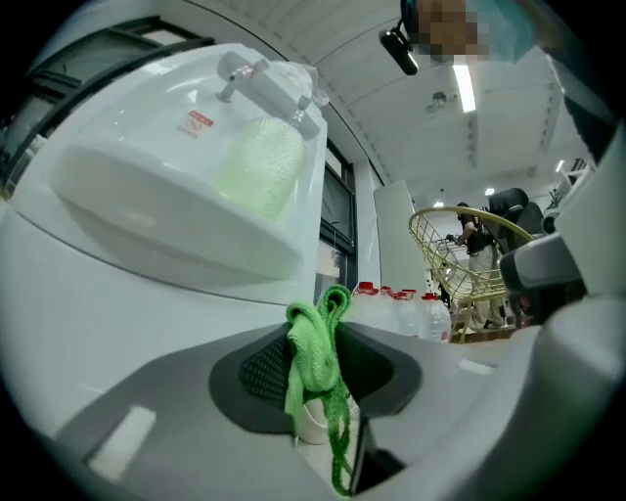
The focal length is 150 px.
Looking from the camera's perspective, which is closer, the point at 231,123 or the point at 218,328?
the point at 218,328

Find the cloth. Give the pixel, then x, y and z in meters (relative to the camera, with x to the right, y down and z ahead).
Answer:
(316, 358), at (0.003, 0.073, 0.086)

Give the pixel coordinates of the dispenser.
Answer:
(260, 168)

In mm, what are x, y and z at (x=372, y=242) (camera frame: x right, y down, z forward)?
(640, -84, 1513)

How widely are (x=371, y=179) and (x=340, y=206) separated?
75.7 centimetres

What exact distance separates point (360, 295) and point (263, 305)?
51.7 cm

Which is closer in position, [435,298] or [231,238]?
[231,238]

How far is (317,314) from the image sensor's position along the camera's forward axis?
0.312ft

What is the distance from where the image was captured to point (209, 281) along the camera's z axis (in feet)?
0.291

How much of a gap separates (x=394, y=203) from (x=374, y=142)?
53.75 inches

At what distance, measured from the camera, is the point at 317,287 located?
4.202 feet

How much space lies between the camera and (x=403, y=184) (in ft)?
4.849

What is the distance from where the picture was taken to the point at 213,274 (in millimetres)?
91

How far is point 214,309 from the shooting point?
8.8 cm

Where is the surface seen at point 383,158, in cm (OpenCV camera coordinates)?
(128.7, -166.0, 225.3)

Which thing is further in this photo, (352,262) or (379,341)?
(352,262)

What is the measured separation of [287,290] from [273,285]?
1.7cm

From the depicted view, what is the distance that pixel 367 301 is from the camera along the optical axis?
0.510 m

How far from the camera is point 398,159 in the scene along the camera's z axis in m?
2.214
